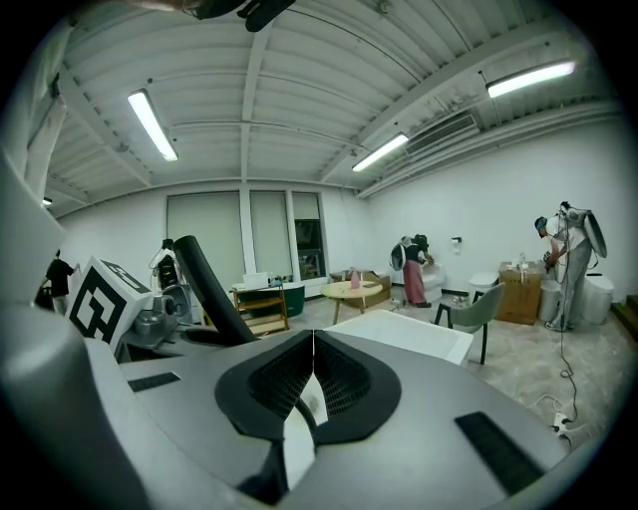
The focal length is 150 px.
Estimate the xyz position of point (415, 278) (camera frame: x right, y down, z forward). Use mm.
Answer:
(1578, 372, 2164)

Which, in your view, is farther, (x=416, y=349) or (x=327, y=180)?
(x=327, y=180)

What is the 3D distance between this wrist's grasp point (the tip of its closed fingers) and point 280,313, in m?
2.40

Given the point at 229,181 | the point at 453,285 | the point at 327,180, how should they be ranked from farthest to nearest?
the point at 327,180 > the point at 229,181 > the point at 453,285

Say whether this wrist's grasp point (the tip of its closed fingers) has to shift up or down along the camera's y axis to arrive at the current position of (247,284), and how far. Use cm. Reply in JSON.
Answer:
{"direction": "down", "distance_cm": 33.7}

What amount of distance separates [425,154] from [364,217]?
2082mm

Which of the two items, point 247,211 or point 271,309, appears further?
point 247,211

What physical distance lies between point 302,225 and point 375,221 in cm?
194.6

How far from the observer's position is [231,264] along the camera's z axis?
107.76 inches

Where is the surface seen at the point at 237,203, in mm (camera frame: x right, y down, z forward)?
(-1628, -1063, 2802)

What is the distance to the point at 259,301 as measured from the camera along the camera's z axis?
2.04 meters

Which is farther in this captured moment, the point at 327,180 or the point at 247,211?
the point at 327,180

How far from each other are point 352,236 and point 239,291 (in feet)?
9.17

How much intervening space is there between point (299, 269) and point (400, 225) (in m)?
2.51

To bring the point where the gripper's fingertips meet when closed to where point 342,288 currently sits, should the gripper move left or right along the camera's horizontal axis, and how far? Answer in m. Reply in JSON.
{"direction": "right", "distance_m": 0.247}

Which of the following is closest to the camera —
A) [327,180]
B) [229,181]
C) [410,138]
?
[410,138]

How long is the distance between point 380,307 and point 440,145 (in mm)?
2904

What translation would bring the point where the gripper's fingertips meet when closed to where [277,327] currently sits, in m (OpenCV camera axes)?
(-0.543, 0.952, 1.848)

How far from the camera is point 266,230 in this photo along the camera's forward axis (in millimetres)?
3039

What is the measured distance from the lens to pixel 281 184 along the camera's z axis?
3041 mm

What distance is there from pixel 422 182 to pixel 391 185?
797mm

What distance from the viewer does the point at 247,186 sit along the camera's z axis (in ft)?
9.07

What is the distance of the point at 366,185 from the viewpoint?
145.33 inches

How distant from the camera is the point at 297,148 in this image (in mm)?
2209

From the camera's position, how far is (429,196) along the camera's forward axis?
2.50 m

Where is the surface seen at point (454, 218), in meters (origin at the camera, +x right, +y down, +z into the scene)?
(2.468, -0.663, 2.128)

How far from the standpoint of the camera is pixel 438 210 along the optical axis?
2378mm
